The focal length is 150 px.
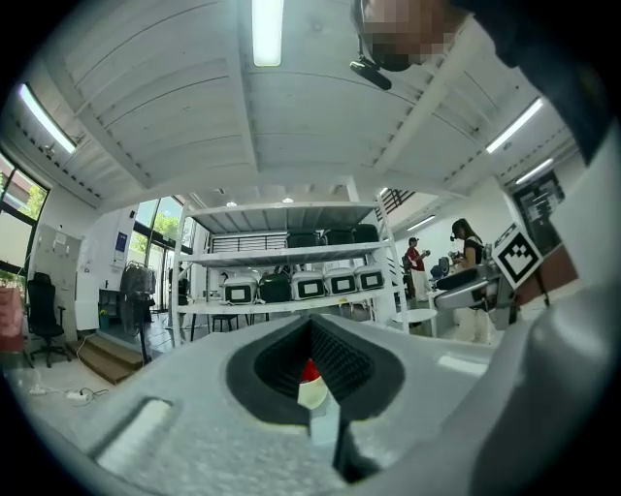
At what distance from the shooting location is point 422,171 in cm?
229.9

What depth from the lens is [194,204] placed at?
16.009ft

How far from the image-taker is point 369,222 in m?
1.828

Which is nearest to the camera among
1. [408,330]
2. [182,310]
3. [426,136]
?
[182,310]

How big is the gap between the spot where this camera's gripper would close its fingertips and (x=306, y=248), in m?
1.037

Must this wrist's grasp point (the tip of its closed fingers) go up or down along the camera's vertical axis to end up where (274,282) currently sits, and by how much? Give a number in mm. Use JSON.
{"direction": "down", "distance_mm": 273}

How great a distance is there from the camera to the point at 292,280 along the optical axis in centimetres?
125.3

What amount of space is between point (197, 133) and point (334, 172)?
1.904m

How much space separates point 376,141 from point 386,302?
7.050 feet

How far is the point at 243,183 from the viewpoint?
1874 millimetres

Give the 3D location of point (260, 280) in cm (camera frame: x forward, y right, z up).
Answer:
(122.0, -42.3, -31.4)

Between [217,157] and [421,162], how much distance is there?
10.905 feet

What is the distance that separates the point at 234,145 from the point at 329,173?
1.370 m

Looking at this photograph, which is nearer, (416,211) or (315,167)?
(315,167)

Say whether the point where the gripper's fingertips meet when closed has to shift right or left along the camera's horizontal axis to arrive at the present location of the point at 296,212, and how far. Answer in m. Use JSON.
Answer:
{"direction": "left", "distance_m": 0.132}

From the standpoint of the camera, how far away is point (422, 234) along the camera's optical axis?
470.4 centimetres

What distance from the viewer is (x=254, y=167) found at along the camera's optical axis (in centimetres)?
173.3

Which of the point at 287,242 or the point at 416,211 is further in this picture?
the point at 416,211

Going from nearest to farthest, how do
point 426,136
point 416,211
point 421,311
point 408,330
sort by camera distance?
point 408,330 → point 421,311 → point 426,136 → point 416,211

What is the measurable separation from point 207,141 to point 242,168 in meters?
0.588

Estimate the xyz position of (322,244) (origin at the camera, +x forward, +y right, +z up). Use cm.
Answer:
(135.3, 12.8, 0.0)

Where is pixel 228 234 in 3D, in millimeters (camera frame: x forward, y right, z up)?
(1690, -1006, 122)

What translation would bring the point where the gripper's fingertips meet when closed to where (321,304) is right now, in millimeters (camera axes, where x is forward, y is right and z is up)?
(934, 87, -399)

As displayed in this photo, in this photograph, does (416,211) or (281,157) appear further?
(416,211)

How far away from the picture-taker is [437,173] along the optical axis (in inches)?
91.55

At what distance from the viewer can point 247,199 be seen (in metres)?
5.490

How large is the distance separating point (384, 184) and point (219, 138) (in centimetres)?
250.4
